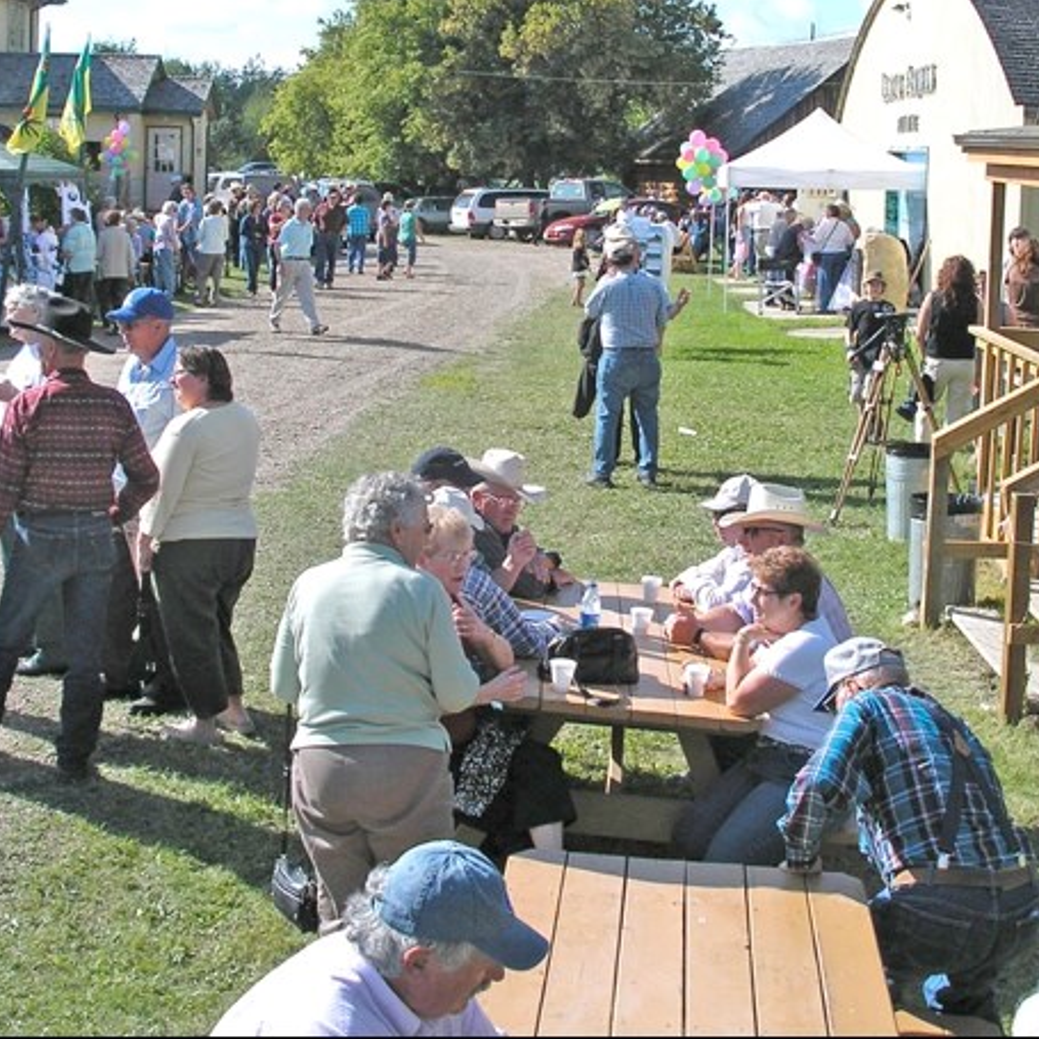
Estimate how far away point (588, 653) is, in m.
5.71
